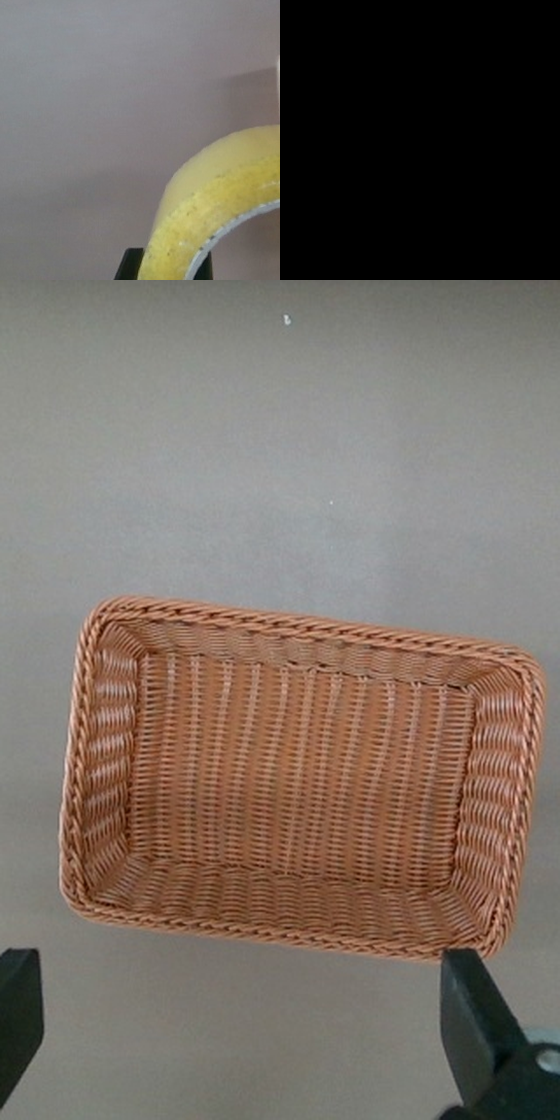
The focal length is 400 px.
Which one's further back, the spot at pixel (115, 223) or the spot at pixel (229, 153)?
Options: the spot at pixel (115, 223) | the spot at pixel (229, 153)
Answer:
the spot at pixel (115, 223)
Depth to the spot at pixel (12, 27), please.
Options: 248 millimetres | 841 millimetres | 560 millimetres | 373 millimetres
Answer:
373 millimetres
At what distance from the camera does the spot at pixel (205, 64) appear?
Options: 569 millimetres | 960 millimetres | 1621 millimetres | 337 millimetres
Answer:
337 millimetres
Quick one: depth of the spot at pixel (253, 244)?
Options: 170 millimetres | 347 millimetres
Answer:
347 millimetres
What distance is the spot at pixel (172, 42) from the camera at?
Options: 243 millimetres | 341 millimetres | 172 millimetres
Answer:
341 millimetres
